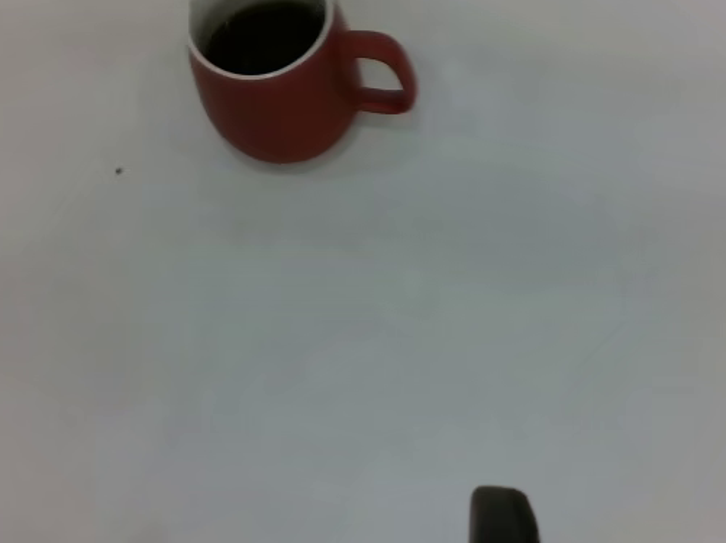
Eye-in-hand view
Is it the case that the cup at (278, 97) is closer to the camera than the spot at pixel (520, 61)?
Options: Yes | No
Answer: Yes
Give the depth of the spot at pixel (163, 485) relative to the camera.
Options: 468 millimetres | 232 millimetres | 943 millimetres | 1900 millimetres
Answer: 468 millimetres
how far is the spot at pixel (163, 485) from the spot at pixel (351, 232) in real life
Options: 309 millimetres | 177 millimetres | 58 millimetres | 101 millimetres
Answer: 177 millimetres
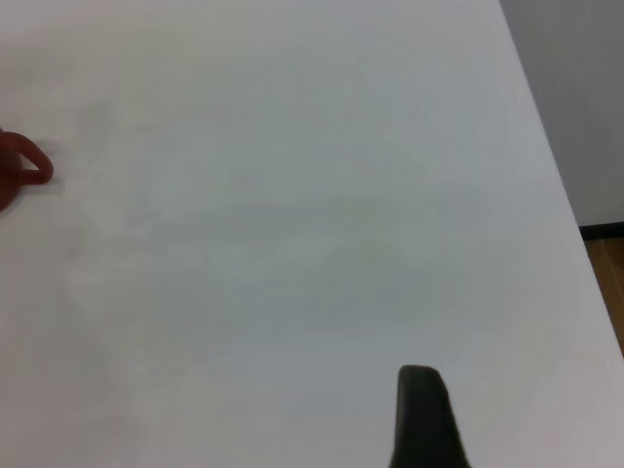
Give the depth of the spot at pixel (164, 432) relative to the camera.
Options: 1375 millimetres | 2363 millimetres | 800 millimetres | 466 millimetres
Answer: 466 millimetres
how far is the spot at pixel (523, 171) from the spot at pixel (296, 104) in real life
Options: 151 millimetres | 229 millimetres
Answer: 229 millimetres
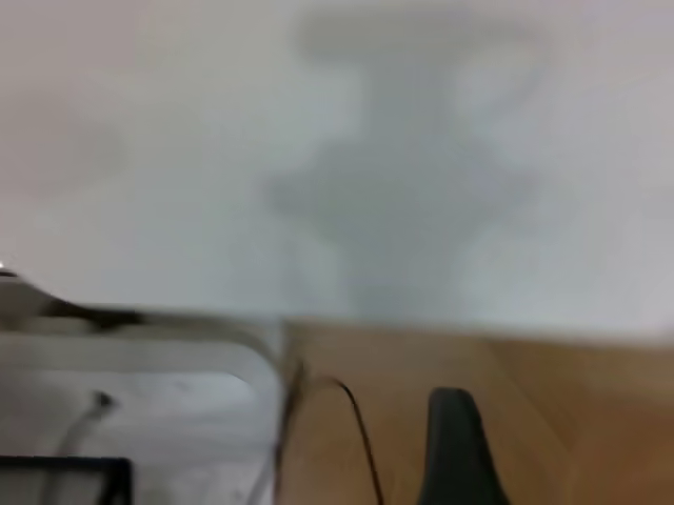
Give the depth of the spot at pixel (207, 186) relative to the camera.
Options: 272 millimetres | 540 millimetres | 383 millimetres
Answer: 383 millimetres
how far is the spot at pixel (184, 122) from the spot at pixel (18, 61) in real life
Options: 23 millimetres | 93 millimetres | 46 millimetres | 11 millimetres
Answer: 93 millimetres
